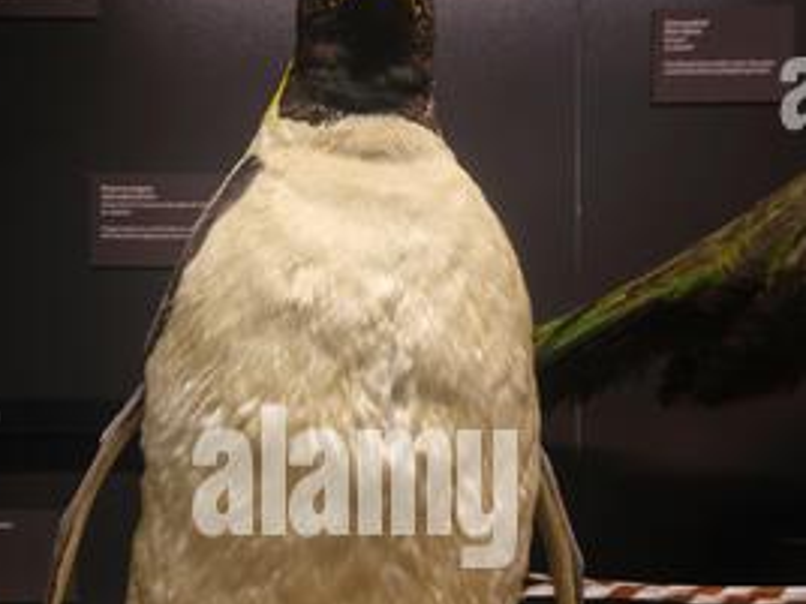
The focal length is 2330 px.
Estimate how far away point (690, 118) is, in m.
2.225
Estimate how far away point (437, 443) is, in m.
1.693
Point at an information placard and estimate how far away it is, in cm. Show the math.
Position in the image: (723, 55)
Edge pixels: (654, 64), (795, 43)
Apparent span = √((795 - 654)² + (64 - 43)²) = 143 px
True span ≈ 13.4 cm
Depth = focal length · true span / apparent span = 2330 · 13.4 / 143 = 218.3 cm
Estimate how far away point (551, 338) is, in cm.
215.3
